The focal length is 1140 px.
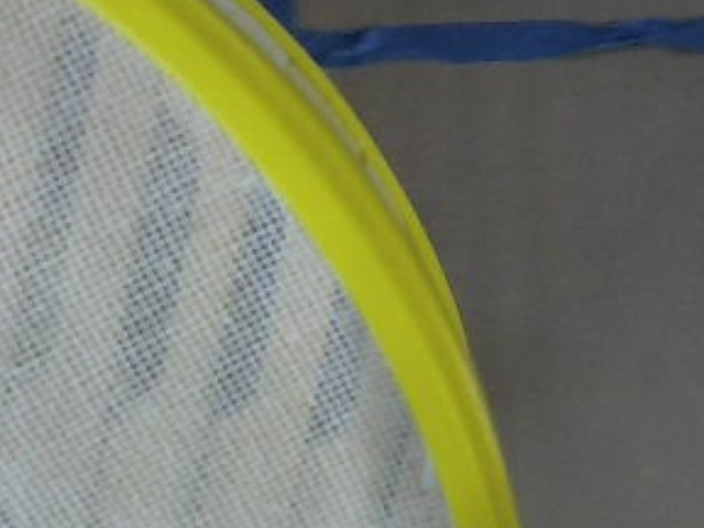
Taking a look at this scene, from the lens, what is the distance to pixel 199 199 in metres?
0.154

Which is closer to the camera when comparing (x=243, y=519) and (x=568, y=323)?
(x=243, y=519)

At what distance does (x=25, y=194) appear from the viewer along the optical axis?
0.516 feet

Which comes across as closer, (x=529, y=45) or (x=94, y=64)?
(x=94, y=64)

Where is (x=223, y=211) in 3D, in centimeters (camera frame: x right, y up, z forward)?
(-1.7, 0.7, 15.3)

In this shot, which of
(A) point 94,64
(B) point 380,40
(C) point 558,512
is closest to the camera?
(A) point 94,64

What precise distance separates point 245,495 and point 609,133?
162mm

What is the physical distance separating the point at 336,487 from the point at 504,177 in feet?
0.476

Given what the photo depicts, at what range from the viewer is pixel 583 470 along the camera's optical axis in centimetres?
30.4

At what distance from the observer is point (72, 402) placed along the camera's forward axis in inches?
6.48

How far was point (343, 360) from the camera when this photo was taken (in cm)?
15.5

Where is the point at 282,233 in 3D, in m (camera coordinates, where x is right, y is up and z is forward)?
(-0.009, 0.004, 0.151)

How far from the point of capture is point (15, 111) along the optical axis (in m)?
0.154

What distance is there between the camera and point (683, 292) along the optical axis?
0.968 ft

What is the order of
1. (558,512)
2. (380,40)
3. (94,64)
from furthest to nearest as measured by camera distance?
(558,512) > (380,40) > (94,64)

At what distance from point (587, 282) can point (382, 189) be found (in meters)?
0.178

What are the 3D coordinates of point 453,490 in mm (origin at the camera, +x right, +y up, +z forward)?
(11, -25, 128)

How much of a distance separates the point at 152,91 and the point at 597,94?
16.2 cm

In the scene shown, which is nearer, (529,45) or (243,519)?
(243,519)

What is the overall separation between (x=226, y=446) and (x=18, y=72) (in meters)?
0.058

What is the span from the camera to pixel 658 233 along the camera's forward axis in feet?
0.958

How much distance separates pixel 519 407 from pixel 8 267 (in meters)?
0.171

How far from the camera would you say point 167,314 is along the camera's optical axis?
160mm
